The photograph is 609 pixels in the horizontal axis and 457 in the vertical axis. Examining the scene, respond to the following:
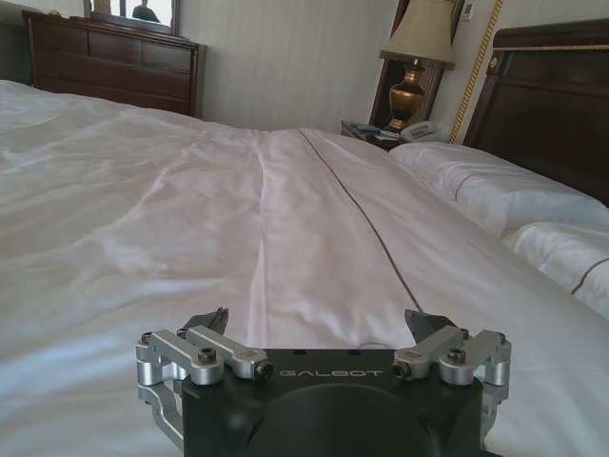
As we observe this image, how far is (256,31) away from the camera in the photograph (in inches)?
124.82

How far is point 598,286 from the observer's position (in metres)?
0.667

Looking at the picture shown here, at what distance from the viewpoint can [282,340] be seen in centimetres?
38.0

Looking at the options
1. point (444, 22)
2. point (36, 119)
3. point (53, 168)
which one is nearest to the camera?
point (53, 168)

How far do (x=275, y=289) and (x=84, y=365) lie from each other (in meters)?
0.211

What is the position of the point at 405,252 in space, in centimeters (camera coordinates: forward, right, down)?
(53.7, 15.2, 3.2)

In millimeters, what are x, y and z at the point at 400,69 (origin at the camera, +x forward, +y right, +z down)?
(3319, 896, -1449)

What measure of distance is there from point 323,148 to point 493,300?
2.581 feet

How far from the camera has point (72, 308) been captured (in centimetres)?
40.8

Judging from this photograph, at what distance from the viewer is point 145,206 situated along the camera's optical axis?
66.5 centimetres

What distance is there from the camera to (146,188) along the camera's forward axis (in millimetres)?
748

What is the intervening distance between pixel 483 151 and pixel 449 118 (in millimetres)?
609

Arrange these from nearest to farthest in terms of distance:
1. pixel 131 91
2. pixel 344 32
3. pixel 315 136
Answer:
pixel 315 136
pixel 131 91
pixel 344 32

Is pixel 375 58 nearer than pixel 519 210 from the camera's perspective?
No

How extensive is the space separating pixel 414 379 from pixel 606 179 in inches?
55.79

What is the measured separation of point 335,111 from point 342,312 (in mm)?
3369

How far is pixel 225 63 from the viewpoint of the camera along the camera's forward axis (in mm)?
3246

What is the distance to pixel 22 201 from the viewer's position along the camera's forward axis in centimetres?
58.9

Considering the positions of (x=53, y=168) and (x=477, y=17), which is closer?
(x=53, y=168)

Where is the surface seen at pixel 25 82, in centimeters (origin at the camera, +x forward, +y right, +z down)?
(294.6, -219.4, -118.5)

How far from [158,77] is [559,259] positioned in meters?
2.850

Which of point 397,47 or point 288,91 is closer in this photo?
point 397,47

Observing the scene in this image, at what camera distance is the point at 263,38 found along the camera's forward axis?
3198 mm
